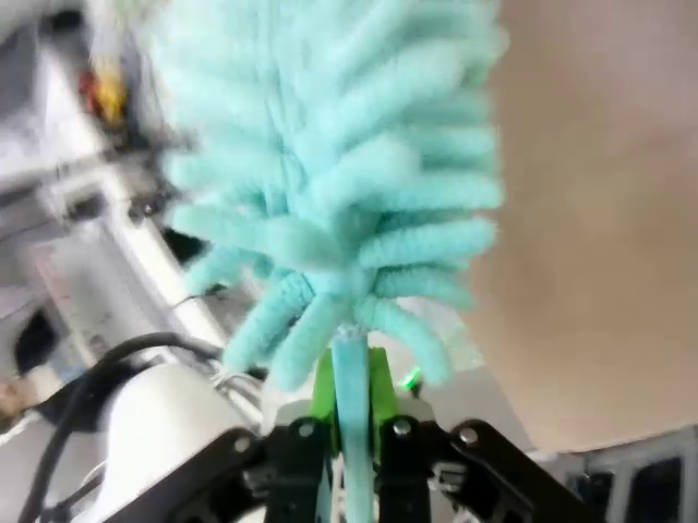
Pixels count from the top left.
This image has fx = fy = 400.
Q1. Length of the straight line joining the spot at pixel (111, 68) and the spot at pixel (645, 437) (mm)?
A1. around 1132 mm

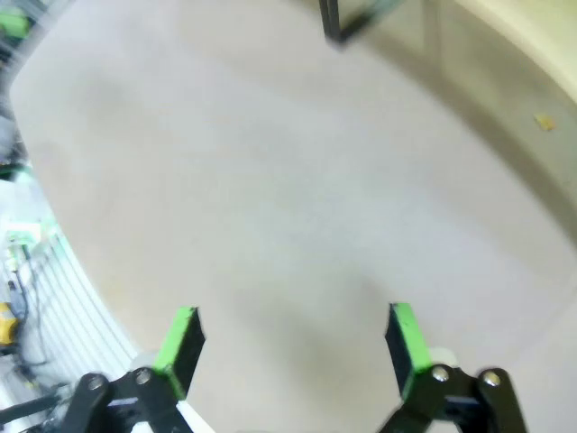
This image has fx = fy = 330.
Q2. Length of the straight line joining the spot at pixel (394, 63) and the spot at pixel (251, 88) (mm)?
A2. around 166 mm

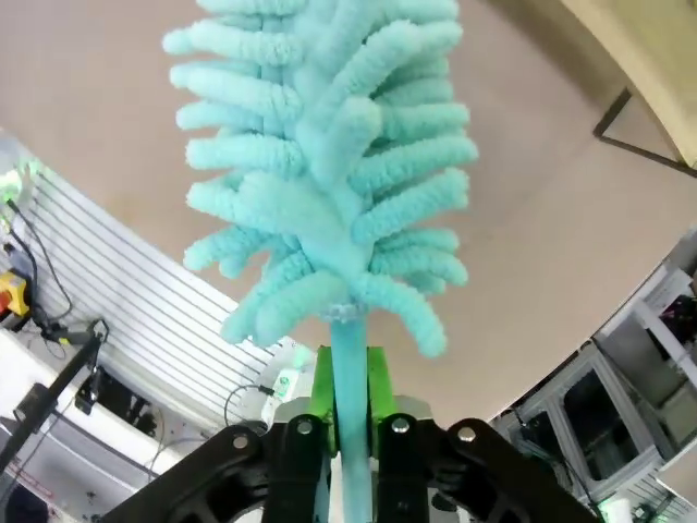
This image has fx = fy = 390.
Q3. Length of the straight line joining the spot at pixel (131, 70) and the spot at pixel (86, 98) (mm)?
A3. around 78 mm

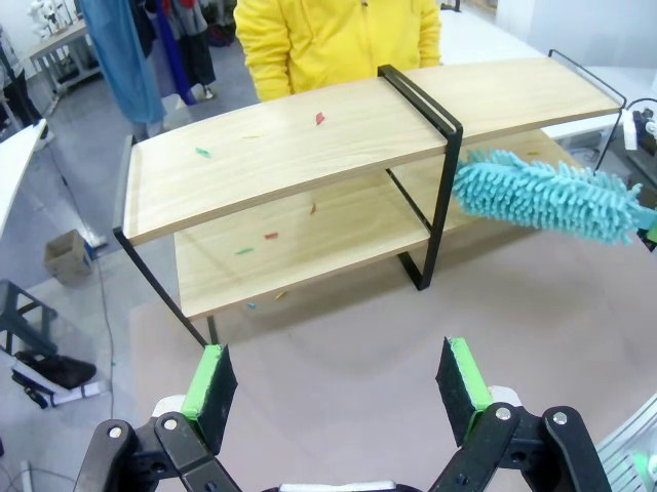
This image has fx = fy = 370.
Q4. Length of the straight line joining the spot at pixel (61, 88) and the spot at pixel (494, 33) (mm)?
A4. around 5131 mm

